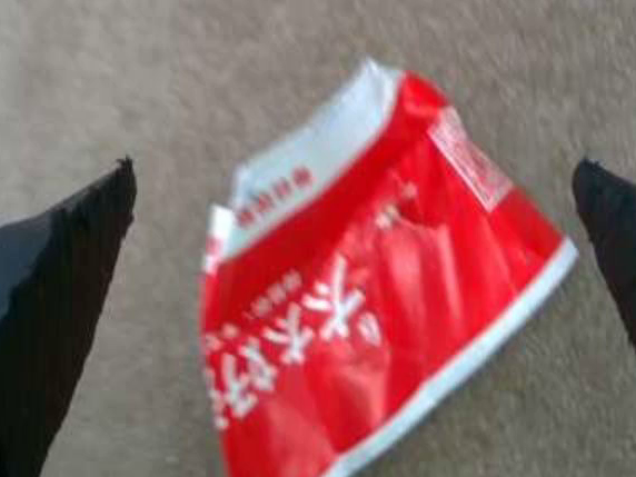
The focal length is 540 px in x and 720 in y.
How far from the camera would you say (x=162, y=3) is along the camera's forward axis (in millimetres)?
325

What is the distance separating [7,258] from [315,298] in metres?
0.142

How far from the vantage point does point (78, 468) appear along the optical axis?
273mm

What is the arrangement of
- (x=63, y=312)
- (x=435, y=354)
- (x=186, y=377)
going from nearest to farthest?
(x=63, y=312), (x=435, y=354), (x=186, y=377)

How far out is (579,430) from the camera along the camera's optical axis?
20.7 cm

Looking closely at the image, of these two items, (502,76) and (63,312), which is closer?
(63,312)

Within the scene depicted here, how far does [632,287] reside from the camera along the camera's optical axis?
105mm

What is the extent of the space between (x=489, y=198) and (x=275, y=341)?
9.5 centimetres

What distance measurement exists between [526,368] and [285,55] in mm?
167

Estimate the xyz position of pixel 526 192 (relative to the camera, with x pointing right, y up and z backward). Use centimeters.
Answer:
(9.0, 1.5, -23.6)

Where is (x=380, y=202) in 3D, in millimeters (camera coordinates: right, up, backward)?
(25, 11, -220)

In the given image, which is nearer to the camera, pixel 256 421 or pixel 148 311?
pixel 256 421

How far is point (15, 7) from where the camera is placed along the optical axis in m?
0.367

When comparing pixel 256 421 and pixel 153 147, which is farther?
pixel 153 147

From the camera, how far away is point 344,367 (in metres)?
0.215

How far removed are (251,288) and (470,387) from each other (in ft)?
0.304

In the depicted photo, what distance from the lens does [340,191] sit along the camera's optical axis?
21.8 centimetres

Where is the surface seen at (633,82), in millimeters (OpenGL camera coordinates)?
(136, 51, -231)

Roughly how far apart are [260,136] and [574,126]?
0.149 metres

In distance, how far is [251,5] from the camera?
1.000ft

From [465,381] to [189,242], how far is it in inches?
5.78

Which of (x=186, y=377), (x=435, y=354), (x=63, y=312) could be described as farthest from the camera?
(x=186, y=377)

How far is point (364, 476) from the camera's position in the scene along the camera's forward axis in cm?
22.7
